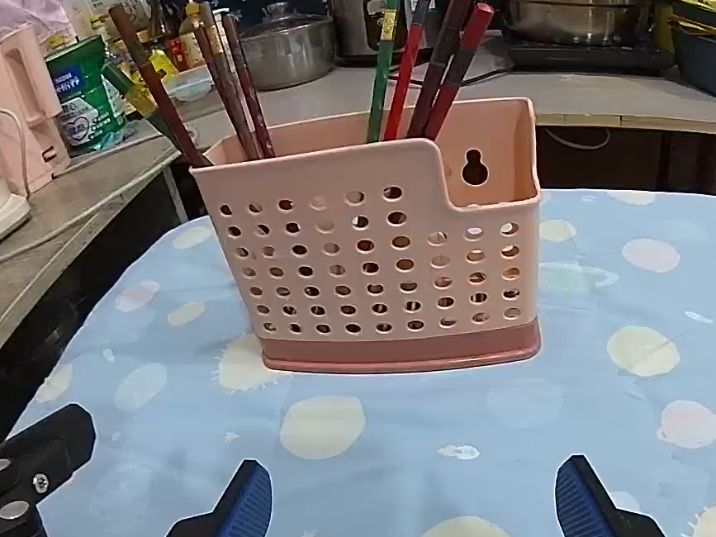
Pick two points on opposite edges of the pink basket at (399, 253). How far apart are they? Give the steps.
Actual size ~ 15.9 cm
Edges: (360, 113), (388, 371)
Apparent size = sqrt((388 - 360)**2 + (371 - 113)**2) = 260 px
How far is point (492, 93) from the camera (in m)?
0.643
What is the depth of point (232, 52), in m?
0.265
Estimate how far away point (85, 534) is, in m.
0.249
